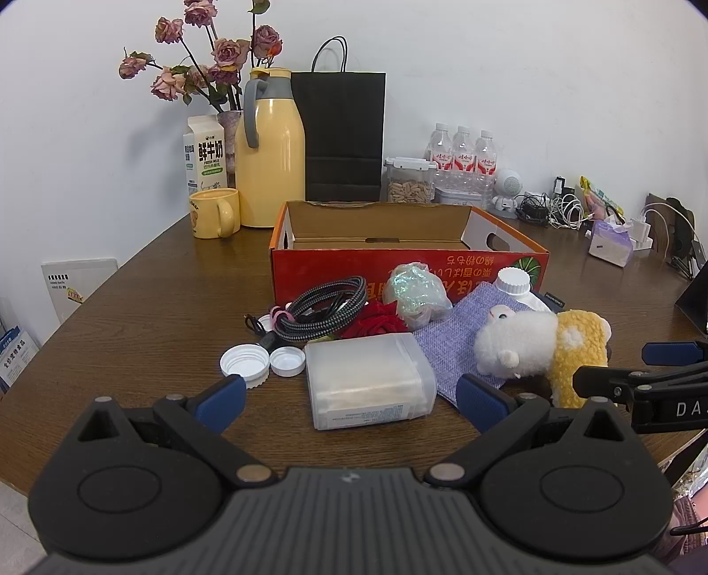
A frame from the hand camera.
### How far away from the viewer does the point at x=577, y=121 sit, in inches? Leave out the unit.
28.7

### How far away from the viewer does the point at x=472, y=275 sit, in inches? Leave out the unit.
14.0

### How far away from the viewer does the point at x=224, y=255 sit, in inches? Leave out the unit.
19.1

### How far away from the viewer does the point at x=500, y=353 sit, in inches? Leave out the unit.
9.1

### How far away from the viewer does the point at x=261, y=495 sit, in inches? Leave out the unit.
2.0

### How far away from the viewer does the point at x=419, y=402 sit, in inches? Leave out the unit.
8.3

